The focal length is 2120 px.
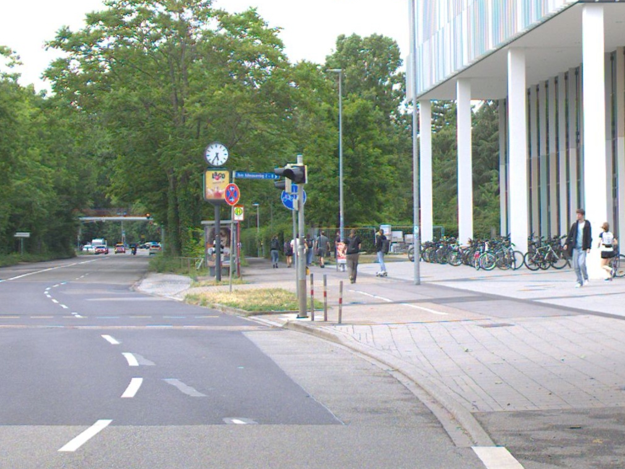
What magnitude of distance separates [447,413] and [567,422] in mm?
1952

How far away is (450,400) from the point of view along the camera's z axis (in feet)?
68.1

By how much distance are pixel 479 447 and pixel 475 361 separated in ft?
34.7

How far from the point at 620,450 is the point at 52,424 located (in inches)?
194

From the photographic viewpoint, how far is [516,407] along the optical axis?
1914 centimetres

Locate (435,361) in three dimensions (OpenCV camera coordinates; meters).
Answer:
(1.56, 1.59, 26.87)

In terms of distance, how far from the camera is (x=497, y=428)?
17125 mm

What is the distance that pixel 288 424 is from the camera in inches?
696

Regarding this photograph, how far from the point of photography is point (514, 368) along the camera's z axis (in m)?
24.3

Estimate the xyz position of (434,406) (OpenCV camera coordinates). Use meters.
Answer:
(1.14, 1.60, 19.81)

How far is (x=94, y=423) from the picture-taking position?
58.3 feet

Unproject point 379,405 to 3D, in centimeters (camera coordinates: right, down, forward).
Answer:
(63, 160, 1988)

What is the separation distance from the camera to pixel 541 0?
7028 cm

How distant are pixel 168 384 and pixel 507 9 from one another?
56516mm

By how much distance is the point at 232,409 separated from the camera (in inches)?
762

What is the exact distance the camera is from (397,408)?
19424mm
